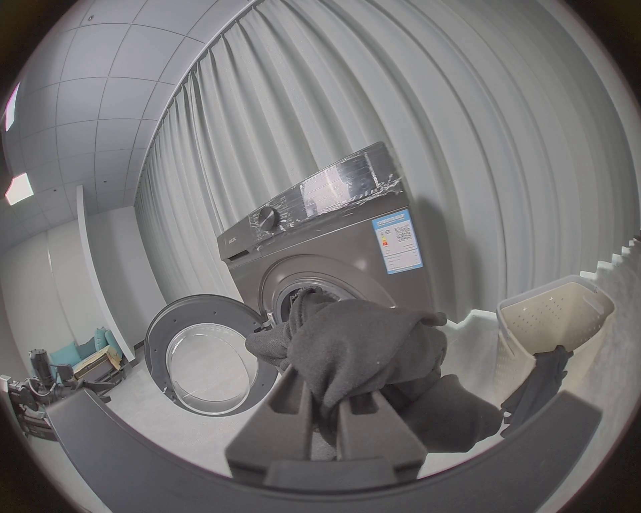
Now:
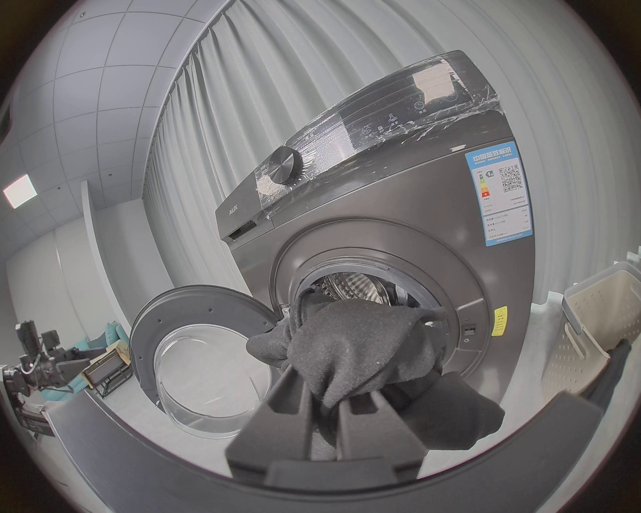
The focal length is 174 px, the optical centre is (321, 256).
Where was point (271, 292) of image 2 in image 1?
[259, 300]
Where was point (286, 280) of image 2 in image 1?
[270, 292]
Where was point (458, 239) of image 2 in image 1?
[371, 270]
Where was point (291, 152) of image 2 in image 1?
[273, 211]
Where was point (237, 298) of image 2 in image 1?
[235, 304]
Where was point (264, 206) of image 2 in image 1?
[255, 242]
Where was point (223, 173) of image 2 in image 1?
[218, 194]
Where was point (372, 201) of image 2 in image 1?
[321, 246]
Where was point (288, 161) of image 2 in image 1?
[271, 216]
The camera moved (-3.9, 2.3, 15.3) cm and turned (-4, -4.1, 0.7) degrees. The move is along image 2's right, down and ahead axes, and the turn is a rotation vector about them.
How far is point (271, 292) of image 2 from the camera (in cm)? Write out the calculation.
In image 1: (259, 300)
Lens distortion: small
Without the rotation = (259, 300) rotated by (4, 4.1, -0.7) degrees = (274, 287)
Shift in y = 287 − 292 = -5 px, too small to triangulate
Depth ≈ 41.7 cm
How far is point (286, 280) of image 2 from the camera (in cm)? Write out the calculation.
In image 1: (270, 292)
Lens distortion: small
Without the rotation = (270, 292) rotated by (4, 4.1, -0.7) degrees = (284, 279)
Shift in x = 284 − 286 = -2 px, too small to triangulate
Depth ≈ 37.5 cm
